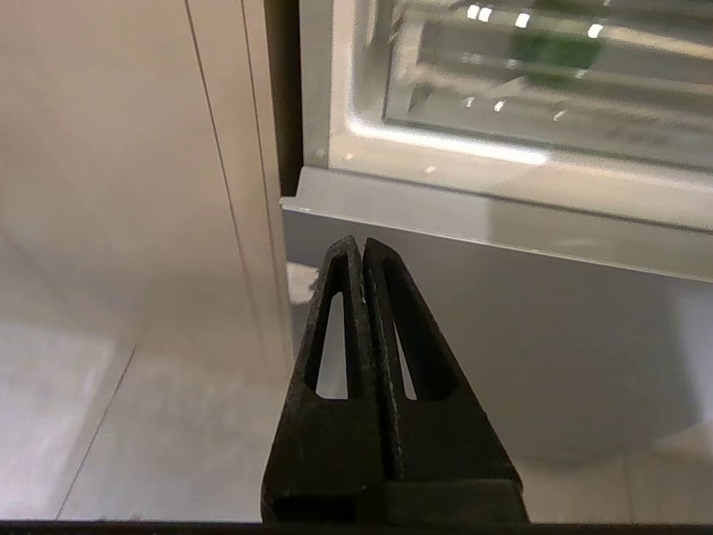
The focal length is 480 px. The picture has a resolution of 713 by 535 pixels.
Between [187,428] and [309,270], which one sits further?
[187,428]

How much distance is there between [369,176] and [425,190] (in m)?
0.061

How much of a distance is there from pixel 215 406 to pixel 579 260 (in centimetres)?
90.7

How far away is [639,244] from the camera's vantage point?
48.1 centimetres

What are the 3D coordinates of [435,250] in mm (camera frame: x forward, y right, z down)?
(496, 78, -18)

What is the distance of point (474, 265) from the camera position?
1.655ft

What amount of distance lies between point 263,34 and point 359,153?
0.486 ft

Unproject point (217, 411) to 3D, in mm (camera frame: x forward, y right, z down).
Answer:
(1109, -330, 338)

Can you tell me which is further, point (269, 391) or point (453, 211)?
point (269, 391)

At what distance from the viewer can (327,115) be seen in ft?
1.548

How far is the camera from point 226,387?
113.7 cm

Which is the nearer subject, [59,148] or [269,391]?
[59,148]

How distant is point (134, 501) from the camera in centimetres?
99.4

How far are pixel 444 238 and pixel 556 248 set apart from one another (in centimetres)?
10.7

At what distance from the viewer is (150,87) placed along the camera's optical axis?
478 millimetres

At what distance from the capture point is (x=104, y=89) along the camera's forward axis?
1.607 ft

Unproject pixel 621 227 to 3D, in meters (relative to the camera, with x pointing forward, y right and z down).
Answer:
(0.493, 0.260, -0.040)

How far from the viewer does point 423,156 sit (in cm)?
49.8

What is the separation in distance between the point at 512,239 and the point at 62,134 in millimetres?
533

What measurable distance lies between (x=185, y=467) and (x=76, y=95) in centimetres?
84.0

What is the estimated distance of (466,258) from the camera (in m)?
0.498
